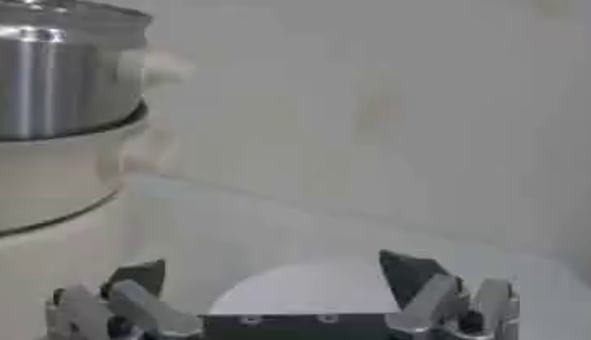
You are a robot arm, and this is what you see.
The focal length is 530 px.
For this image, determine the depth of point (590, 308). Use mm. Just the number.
581
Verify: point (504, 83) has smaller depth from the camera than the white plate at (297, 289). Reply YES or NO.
NO.
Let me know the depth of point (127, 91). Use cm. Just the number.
34.9
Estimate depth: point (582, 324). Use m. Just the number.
0.545
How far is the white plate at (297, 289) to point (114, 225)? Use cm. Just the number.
16.0
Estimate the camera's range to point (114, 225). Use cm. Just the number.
38.5
